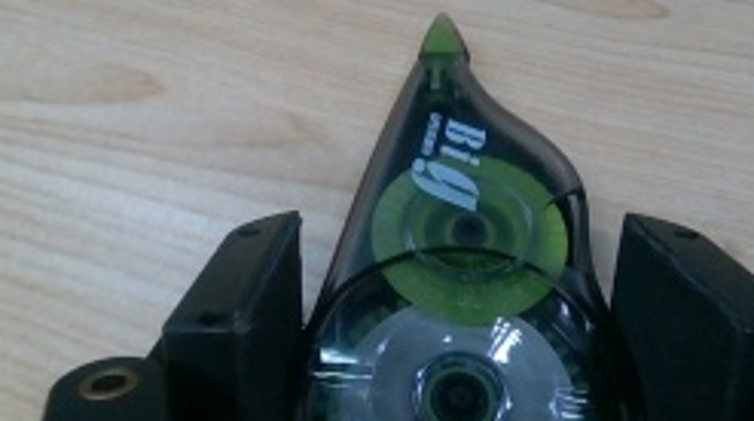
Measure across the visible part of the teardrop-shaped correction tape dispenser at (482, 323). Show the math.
Physical span ≈ 3.9 cm
Edges: (332, 268), (624, 376)
Span in the image = √((624 - 332)² + (376 - 268)²) = 311 px
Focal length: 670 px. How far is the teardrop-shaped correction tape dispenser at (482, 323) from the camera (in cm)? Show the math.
Depth = focal length × physical span / span in the image = 670 × 3.9 / 311 = 8.4 cm
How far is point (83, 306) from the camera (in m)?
0.11
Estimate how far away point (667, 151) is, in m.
0.13
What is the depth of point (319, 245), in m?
0.12
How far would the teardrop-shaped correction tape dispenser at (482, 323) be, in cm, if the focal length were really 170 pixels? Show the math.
Depth = focal length × physical span / span in the image = 170 × 3.9 / 311 = 2.1 cm
